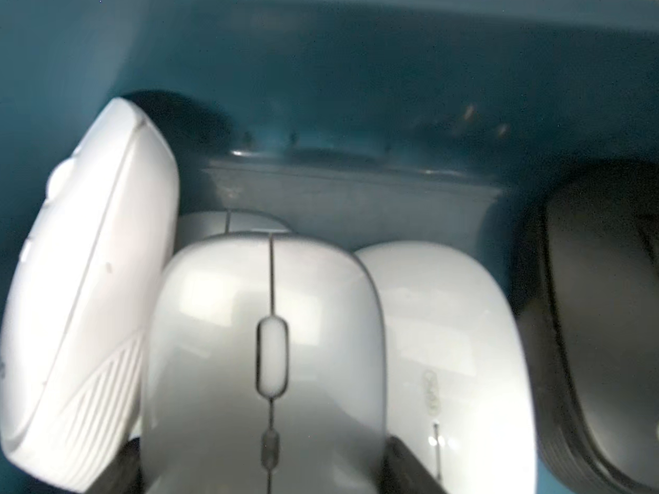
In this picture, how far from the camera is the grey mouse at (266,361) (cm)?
7.4 cm

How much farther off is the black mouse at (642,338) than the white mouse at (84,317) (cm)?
4.9 cm

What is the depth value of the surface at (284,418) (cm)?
7.5 cm

